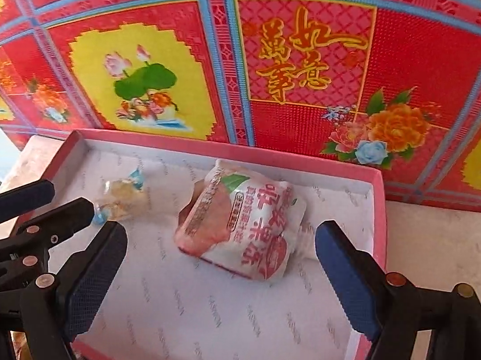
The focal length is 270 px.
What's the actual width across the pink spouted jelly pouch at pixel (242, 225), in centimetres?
7.2 centimetres wide.

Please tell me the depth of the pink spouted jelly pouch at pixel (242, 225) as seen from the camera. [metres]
Around 0.167 metres.

